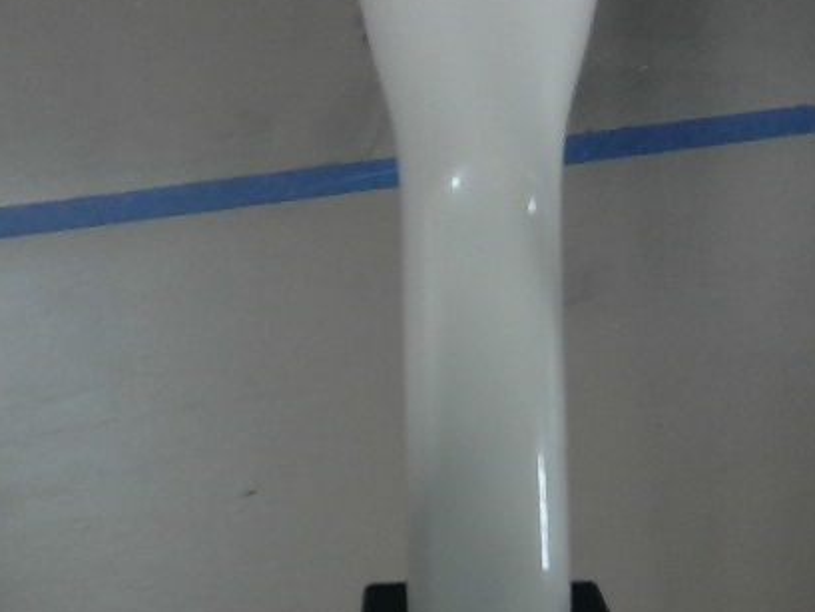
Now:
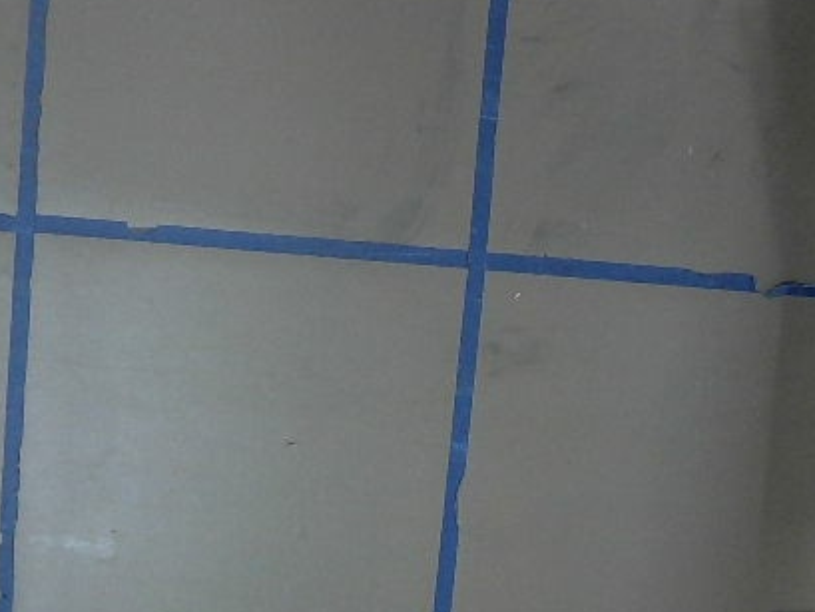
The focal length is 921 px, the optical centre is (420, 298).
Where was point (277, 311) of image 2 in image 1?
[182, 309]
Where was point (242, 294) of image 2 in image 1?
[116, 295]
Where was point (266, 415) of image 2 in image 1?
[205, 462]
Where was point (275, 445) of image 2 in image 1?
[231, 499]
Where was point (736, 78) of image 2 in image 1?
out of view
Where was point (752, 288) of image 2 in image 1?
out of view
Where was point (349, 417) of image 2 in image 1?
[332, 436]
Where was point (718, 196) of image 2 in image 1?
out of view
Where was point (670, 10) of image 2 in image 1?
out of view
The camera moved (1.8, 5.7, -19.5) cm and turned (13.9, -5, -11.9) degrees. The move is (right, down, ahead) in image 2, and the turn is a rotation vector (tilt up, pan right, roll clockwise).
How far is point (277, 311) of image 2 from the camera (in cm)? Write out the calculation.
In image 1: (182, 309)
Lens distortion: small
Corrected for the turn = (182, 309) rotated by (-13.9, 5, 11.9) degrees = (240, 491)
Shift in y = 491 - 311 = 180 px
Pixels from centre = 491 - 298 = 193 px
Depth = (focal length * move down - pixels from centre * move ahead) / shift = (921 * 5.7 - 193 * (-19.5)) / 180 = (5249.7 - (-3763.5)) / 180 = 9013.2 / 180 = 50.1 cm
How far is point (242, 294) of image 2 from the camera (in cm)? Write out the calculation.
In image 1: (116, 295)
Lens distortion: small
Corrected for the turn = (116, 295) rotated by (-13.9, 5, 11.9) degrees = (181, 463)
Shift in y = 463 - 294 = 169 px
Pixels from centre = 463 - 298 = 165 px
Depth = (focal length * move down - pixels from centre * move ahead) / shift = (921 * 5.7 - 165 * (-19.5)) / 169 = (5249.7 - (-3217.5)) / 169 = 8467.2 / 169 = 50.1 cm
